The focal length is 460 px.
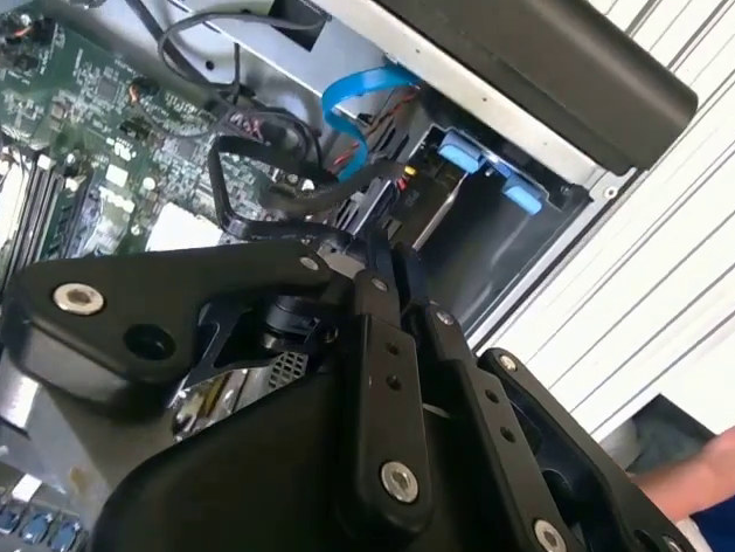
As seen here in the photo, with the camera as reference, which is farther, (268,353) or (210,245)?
(210,245)

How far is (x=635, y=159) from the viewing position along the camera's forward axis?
16.8 cm

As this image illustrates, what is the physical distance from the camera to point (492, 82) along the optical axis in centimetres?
15.8

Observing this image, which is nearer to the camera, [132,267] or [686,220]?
[132,267]

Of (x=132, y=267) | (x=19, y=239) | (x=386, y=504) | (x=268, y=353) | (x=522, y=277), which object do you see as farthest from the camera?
(x=19, y=239)

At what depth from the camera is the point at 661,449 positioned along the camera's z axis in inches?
27.63

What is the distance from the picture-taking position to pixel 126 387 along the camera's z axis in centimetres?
6.6

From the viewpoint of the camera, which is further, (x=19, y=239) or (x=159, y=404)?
(x=19, y=239)

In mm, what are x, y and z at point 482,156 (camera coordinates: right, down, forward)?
(47, -49, 190)

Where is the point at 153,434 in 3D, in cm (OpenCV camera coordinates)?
(-3.2, 2.4, 7.0)

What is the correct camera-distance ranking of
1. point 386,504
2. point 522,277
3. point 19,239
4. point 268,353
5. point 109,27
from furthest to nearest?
point 19,239, point 109,27, point 522,277, point 268,353, point 386,504

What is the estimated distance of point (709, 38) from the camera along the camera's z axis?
11.33 inches

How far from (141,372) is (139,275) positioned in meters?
0.022

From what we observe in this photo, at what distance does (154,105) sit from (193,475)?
0.311 meters

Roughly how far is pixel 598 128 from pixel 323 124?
0.652 ft

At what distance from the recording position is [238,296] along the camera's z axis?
0.316ft

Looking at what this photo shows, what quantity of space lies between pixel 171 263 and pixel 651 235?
0.373 metres

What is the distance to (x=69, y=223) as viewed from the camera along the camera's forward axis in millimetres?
341

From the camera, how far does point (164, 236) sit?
348 millimetres

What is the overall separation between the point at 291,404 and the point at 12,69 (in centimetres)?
34.9

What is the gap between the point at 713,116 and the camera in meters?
0.311

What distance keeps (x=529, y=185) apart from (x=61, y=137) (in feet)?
1.037

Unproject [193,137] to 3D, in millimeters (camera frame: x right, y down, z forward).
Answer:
(-120, -95, 316)
